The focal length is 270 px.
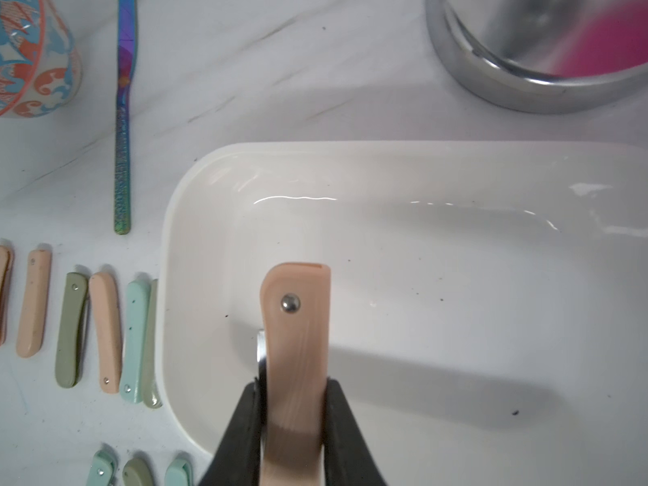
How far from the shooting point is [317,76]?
0.666 ft

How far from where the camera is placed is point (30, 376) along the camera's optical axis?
0.237 metres

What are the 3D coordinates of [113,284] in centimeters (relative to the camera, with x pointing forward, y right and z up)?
(22.3, -19.0, -3.5)

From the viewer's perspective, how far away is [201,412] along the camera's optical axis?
0.162 m

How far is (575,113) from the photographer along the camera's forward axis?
0.177 m

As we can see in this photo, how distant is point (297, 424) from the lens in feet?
0.278

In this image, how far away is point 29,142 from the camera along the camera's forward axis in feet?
0.784

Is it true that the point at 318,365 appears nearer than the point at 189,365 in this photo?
Yes

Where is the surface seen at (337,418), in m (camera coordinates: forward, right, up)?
(0.076, 0.003, -0.045)

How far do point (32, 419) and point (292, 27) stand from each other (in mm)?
412

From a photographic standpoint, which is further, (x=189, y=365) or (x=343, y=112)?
(x=343, y=112)

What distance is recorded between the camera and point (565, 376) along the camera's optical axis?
0.174m

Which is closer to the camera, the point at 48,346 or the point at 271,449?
the point at 271,449

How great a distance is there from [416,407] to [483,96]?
190 mm

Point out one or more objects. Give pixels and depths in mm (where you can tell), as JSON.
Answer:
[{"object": "fruit knife", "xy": [297, 357], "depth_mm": 87}, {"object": "storage box", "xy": [419, 147]}]

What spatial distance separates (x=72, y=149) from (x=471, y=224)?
1.123 feet

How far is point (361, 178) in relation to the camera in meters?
0.197

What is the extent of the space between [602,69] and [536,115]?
0.029m
